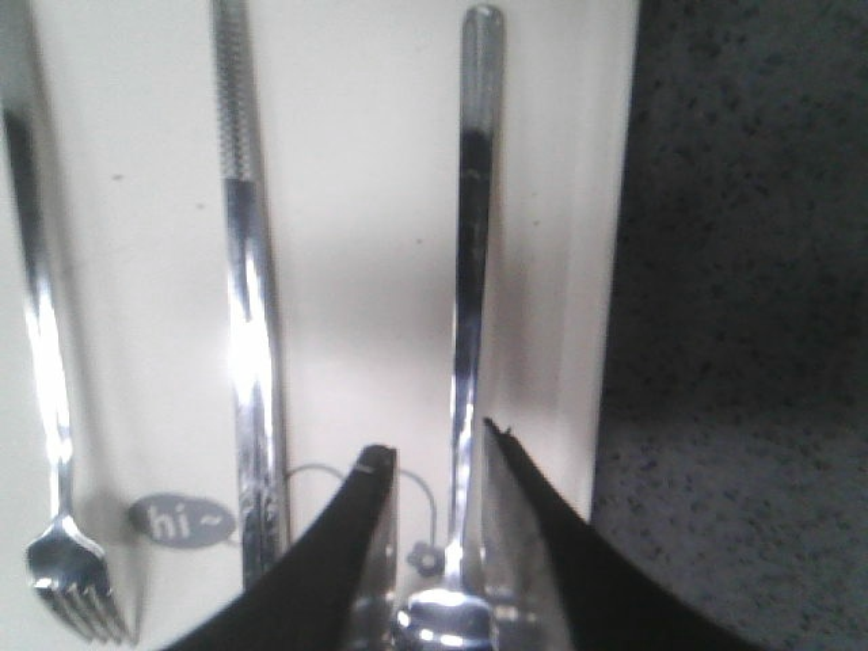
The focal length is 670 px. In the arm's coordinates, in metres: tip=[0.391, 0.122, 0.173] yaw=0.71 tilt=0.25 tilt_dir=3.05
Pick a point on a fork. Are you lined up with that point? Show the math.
Fork: pixel (68, 563)
Going straight down, the gripper lands at: (482, 393)
Error right in the picture: about -0.111 m
Error up in the picture: about -0.045 m
Picture right, in the arm's axes = (cos(yaw), sin(yaw)) = (cos(0.71), sin(0.71)) = (0.758, 0.652)
Picture up, in the arm's axes = (-sin(yaw), cos(yaw)) = (-0.652, 0.758)
Move = error right * picture right + error up * picture up = -0.111 * (0.758, 0.652) + (-0.045) * (-0.652, 0.758) = (-0.055, -0.106) m
Target = tip + move = (0.391, 0.122) + (-0.055, -0.106) = (0.336, 0.016) m
Length of the move = sqrt((-0.055)^2 + (-0.106)^2) = 0.119 m
Lined up (within 0.02 m)? 0.119 >= 0.02, so no
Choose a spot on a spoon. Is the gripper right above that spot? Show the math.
Spoon: pixel (441, 617)
Going straight down, the gripper lands at: (482, 393)
Error right in the picture: about -0.013 m
Error up in the picture: about -0.064 m
Picture right, in the arm's axes = (cos(yaw), sin(yaw)) = (cos(0.71), sin(0.71)) = (0.758, 0.652)
Picture up, in the arm's axes = (-sin(yaw), cos(yaw)) = (-0.652, 0.758)
Move = error right * picture right + error up * picture up = -0.013 * (0.758, 0.652) + (-0.064) * (-0.652, 0.758) = (0.032, -0.057) m
Target = tip + move = (0.391, 0.122) + (0.032, -0.057) = (0.423, 0.065) m
Length of the move = sqrt(0.032^2 + (-0.057)^2) = 0.065 m
Lined up (within 0.02 m)? 0.065 >= 0.02, so no
